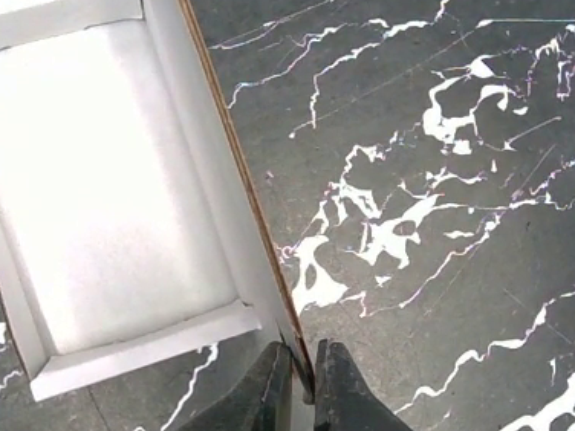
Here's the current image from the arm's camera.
Compute the depth of the point at (222, 234) in camera coordinates. Tell me briefly.
25.1 centimetres or so.

Tell me how far into the scene the point at (505, 375) sits, measured from the camera. Tell me briefly.
Roughly 26.3 centimetres.

So how far away from us is the point at (551, 71) in this picture? Tell me briefly.
27.9 centimetres, roughly.

Taking 50 centimetres as the threshold, is the point at (306, 23) beyond it from the camera?
no

How far does the camera sit from the point at (490, 418)? Tell me briefly.
26.1 centimetres from the camera.

Need depth of the point at (262, 35) from the camera. Tell me briefly.
Looks like 26.9 centimetres.

depth from camera for the point at (5, 256)
Tell me briefly.
Maybe 24.4 centimetres.

